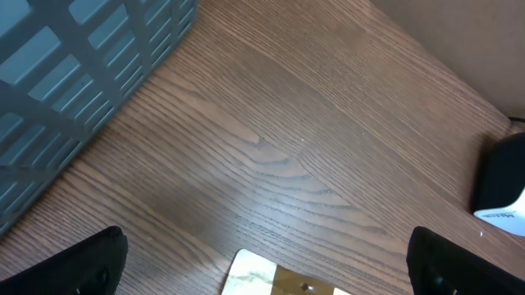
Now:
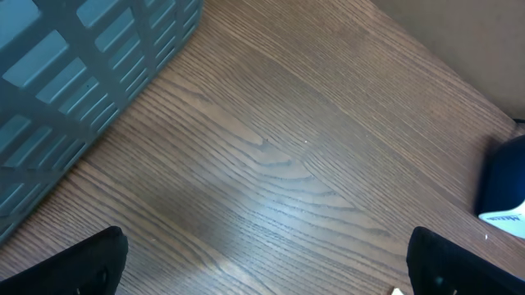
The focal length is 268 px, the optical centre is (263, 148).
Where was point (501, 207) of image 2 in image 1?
[496, 204]
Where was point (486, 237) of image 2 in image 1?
[481, 234]
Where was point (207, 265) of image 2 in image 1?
[203, 263]
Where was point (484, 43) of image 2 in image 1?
[479, 42]
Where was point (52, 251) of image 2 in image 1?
[48, 251]
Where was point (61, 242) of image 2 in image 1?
[57, 242]
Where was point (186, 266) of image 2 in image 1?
[183, 265]
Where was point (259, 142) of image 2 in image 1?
[256, 141]
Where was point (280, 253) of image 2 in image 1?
[277, 251]
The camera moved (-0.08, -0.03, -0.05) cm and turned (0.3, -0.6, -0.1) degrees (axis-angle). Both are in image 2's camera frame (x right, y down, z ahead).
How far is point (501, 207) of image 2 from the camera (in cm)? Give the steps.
In image 1: (496, 204)
Lens distortion: small
Corrected for the turn = (496, 204) rotated by (-0.3, 0.6, 0.1) degrees = (501, 206)
Parallax in y = 206 - 207 = -1 px, too small to triangulate
Estimated depth ≈ 31.2 cm
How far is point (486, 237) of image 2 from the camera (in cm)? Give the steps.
In image 1: (481, 234)
Lens distortion: small
Corrected for the turn = (481, 234) rotated by (-0.3, 0.6, 0.1) degrees = (486, 237)
Parallax in x = 486 - 486 = 0 px, too small to triangulate
Estimated depth ≈ 34.6 cm
